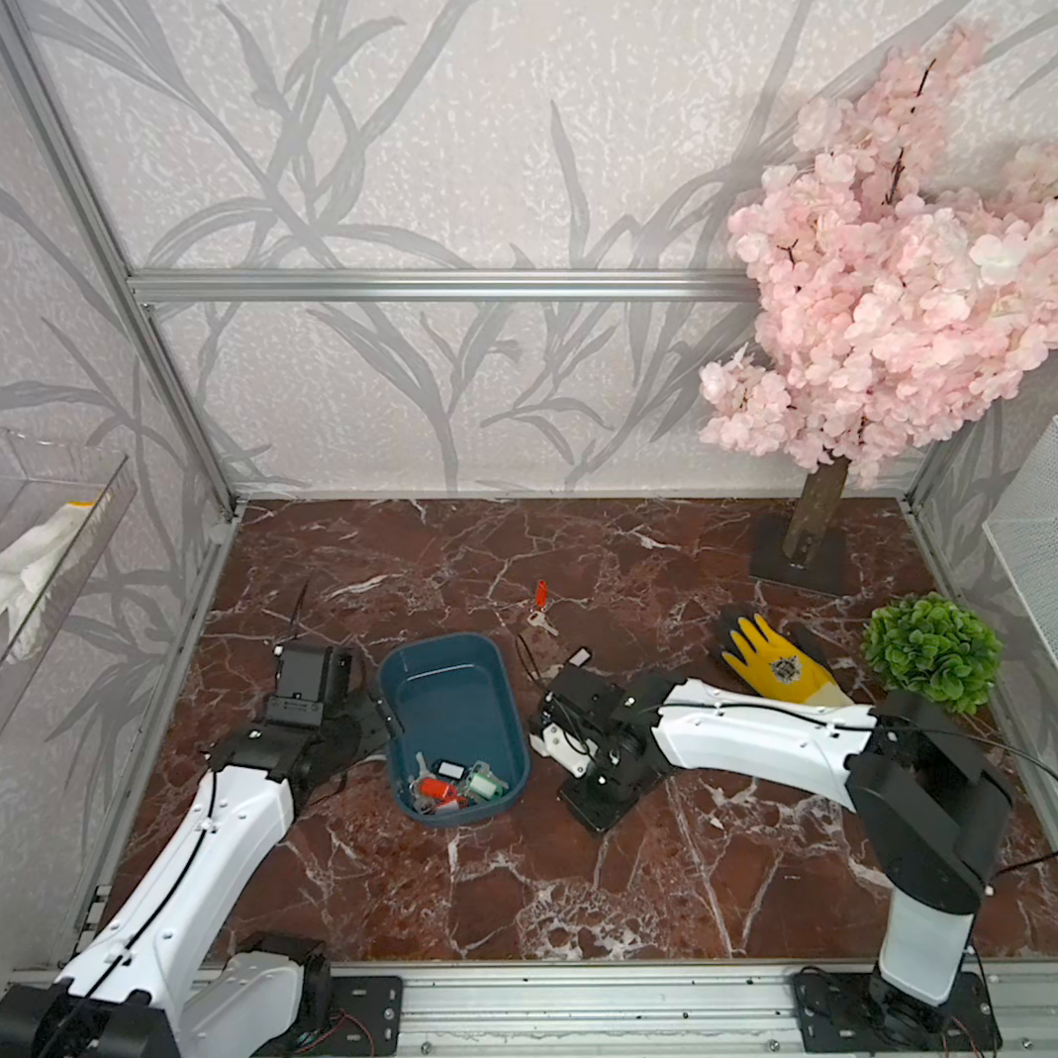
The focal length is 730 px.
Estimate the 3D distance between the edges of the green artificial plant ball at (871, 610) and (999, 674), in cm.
15.8
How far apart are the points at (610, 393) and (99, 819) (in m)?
0.91
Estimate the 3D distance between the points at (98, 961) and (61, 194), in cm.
84.0
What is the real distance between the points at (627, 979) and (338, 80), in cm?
102.7
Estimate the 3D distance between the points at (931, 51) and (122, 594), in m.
1.17
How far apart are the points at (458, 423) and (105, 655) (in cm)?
59.6
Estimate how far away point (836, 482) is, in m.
1.01
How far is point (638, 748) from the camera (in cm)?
64.2
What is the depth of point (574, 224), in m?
0.93
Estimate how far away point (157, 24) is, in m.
0.76
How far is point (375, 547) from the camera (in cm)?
116.9
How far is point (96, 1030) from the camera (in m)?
0.42
